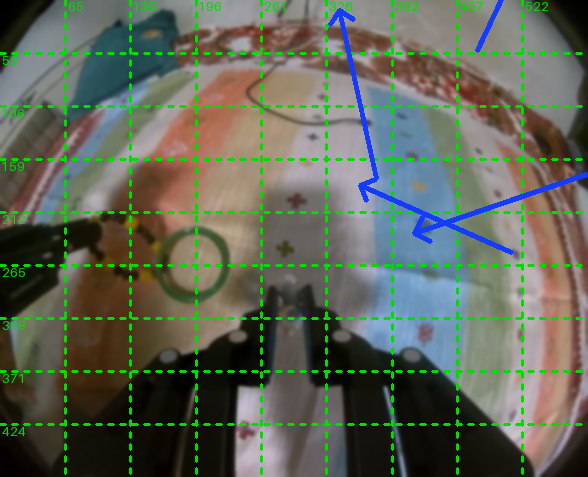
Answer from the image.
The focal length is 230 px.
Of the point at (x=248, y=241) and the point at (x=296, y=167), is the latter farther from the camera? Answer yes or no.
yes
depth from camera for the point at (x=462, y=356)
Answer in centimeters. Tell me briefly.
15.7 cm or so.
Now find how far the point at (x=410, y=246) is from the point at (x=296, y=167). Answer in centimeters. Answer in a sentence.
I'd say 15.4 cm.
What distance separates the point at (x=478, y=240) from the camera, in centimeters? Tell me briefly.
Roughly 21.5 cm.
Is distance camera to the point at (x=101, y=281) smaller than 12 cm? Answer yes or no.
no
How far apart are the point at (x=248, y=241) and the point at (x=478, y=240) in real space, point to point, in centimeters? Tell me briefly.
Around 27.6 cm, point to point.
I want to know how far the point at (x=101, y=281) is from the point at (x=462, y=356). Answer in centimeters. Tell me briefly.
Best guess: 39.0 cm.
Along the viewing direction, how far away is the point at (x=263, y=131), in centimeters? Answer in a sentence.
It's about 28.4 cm away.
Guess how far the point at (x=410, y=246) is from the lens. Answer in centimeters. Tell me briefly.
Around 20.7 cm.
